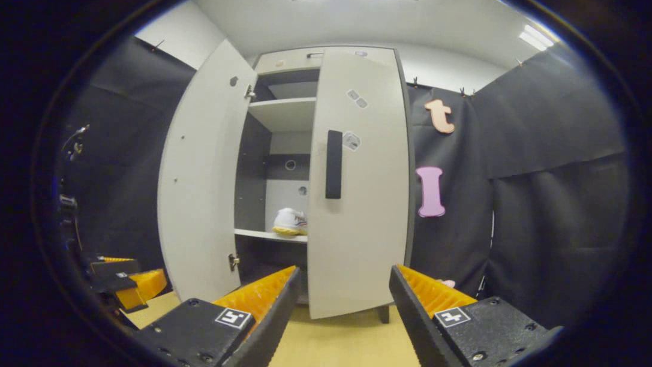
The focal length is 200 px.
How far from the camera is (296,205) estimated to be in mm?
753

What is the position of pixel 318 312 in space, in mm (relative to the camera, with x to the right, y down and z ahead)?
(-26, 341, 357)

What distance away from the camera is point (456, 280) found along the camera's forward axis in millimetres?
809

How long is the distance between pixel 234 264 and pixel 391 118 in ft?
2.101

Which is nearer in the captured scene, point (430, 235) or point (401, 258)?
point (401, 258)

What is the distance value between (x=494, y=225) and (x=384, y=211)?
94.5cm

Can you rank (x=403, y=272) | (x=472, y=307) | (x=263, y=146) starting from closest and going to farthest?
(x=472, y=307) < (x=403, y=272) < (x=263, y=146)

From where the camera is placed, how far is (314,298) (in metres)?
0.362

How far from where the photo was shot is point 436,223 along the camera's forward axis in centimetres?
89.6

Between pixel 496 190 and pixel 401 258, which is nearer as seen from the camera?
pixel 401 258

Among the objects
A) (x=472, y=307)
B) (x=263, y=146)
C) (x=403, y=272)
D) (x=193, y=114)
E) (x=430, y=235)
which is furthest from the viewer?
(x=430, y=235)

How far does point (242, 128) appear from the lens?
0.534 m

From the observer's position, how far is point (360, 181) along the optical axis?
1.434ft

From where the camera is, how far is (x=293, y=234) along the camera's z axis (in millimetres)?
471

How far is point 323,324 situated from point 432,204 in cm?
83.1

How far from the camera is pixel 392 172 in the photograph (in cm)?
44.9

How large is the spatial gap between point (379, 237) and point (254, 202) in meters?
0.456

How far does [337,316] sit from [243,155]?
0.673 meters

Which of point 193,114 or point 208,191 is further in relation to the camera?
point 208,191

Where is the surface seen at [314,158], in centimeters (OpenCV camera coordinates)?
(-2.6, -6.2, 41.1)

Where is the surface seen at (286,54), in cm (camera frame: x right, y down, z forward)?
(-16.2, -55.9, 56.0)

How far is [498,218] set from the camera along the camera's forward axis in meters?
0.758
